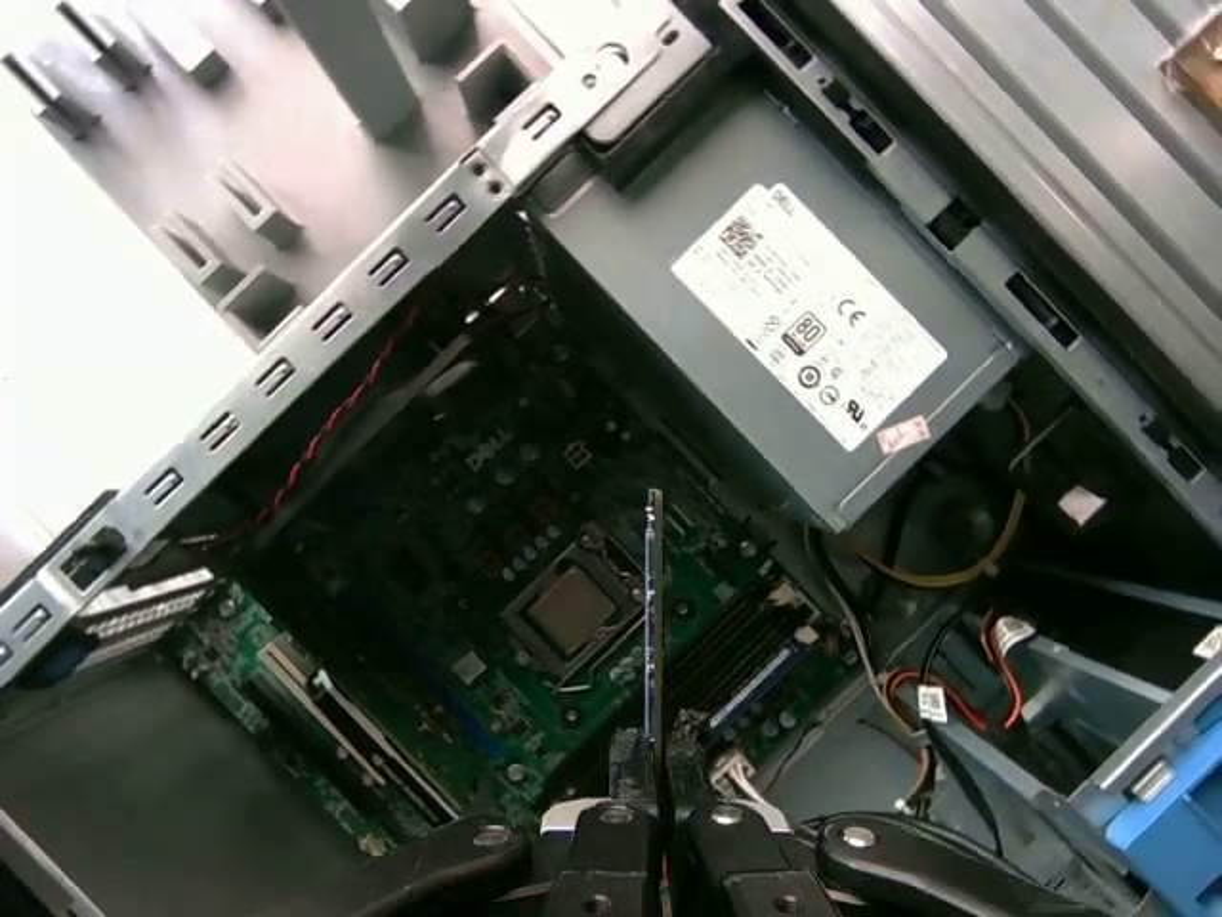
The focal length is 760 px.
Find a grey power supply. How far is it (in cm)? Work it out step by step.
Pixel: (821, 344)
Edge pixels: (657, 163), (922, 451)
Apparent span = √((922 - 657)² + (451 - 163)²) = 391 px
Physical span ≈ 11.7 cm
Distance from the camera = focal length × physical span / apparent span = 760 × 11.7 / 391 = 22.7 cm
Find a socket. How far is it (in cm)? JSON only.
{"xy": [568, 608], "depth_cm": 36.2}
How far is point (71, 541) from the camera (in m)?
0.21
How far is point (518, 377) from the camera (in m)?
0.37
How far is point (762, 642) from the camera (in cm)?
36.0
